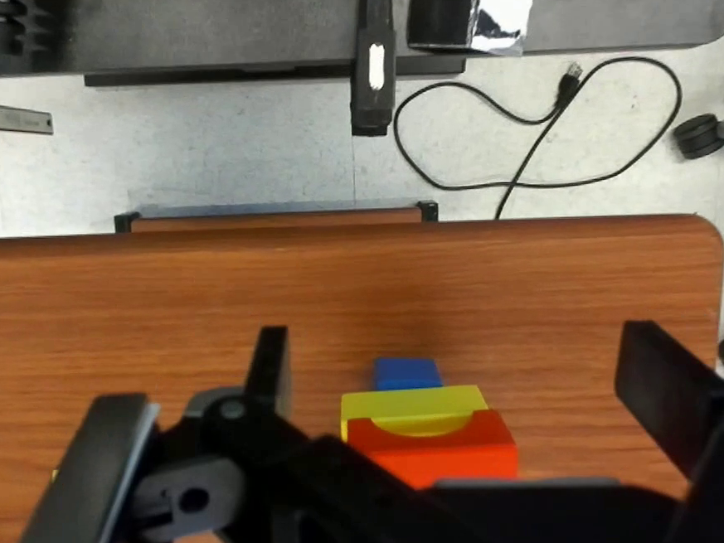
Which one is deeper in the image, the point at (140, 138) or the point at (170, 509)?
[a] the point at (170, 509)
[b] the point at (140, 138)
b
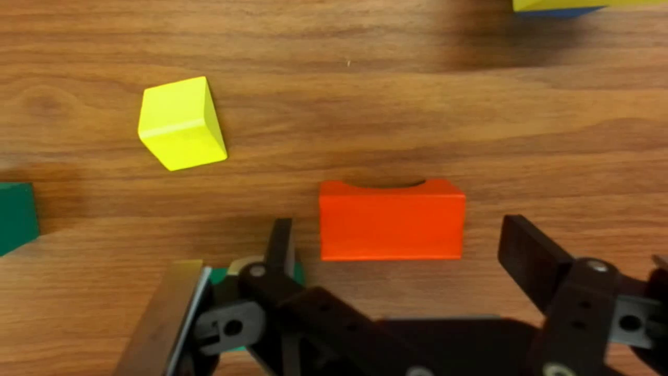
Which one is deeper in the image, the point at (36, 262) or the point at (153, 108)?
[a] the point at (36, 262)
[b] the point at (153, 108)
a
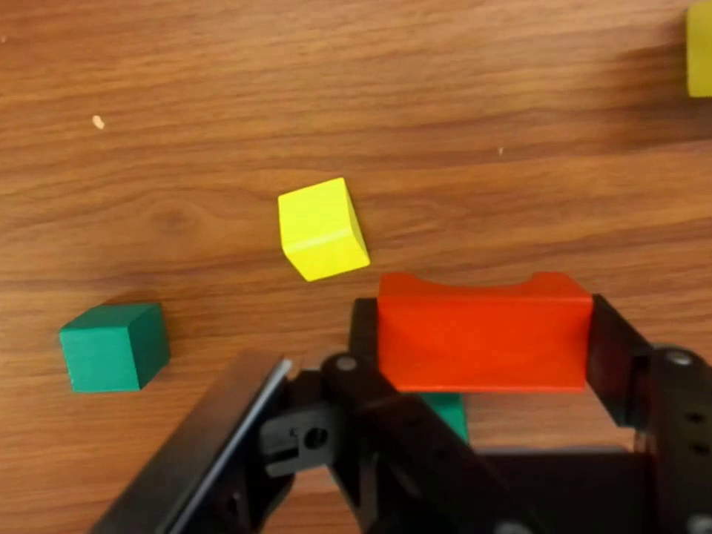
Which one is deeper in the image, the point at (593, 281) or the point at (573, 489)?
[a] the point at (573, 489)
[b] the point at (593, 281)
b
